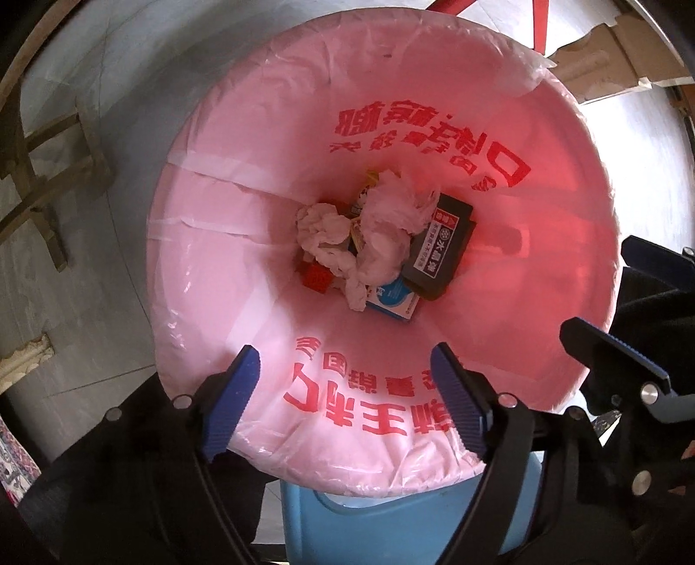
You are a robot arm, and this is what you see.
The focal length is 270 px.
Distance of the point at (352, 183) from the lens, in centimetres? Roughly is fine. 28 centimetres.
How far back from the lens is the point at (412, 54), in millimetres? 90 millimetres.
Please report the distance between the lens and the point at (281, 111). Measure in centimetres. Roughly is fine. 10 centimetres.
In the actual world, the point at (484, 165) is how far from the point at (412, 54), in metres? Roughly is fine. 0.12 metres.
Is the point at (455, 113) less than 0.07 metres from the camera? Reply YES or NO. NO.
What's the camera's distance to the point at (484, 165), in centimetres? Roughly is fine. 18 centimetres.
